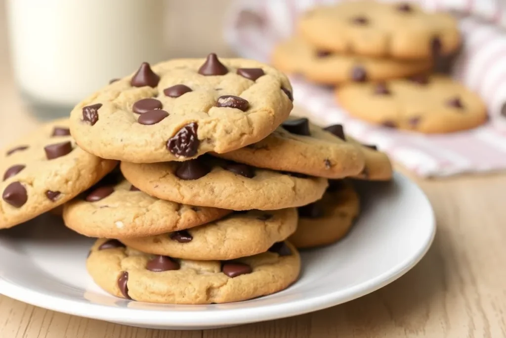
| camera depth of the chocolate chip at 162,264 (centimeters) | 33.4 |
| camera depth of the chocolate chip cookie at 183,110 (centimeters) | 33.2 |
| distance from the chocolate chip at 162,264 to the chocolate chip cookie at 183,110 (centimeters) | 5.2 |
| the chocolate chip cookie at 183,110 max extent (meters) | 0.074 |
